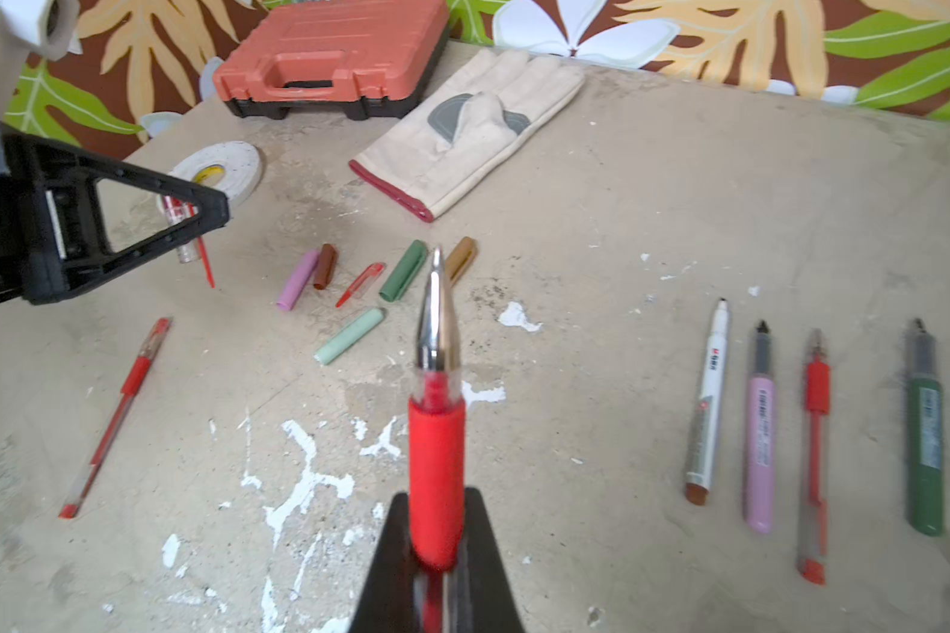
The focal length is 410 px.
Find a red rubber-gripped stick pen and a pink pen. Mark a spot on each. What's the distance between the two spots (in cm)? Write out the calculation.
Red rubber-gripped stick pen: pixel (435, 402), depth ≈ 7.2 cm
Pink pen: pixel (760, 390), depth ≈ 23.7 cm
Gap across the image ≈ 19.9 cm
Depth gap = 23.7 - 7.2 = 16.5 cm
Distance = √(gap across the image² + depth gap²) = √(19.9² + 16.5²) = 25.9 cm
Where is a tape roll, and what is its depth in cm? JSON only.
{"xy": [223, 166], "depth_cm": 46.9}
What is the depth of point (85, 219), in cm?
18.2
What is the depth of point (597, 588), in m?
0.210
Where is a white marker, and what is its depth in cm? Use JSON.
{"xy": [704, 430], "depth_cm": 23.1}
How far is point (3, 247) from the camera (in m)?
0.153
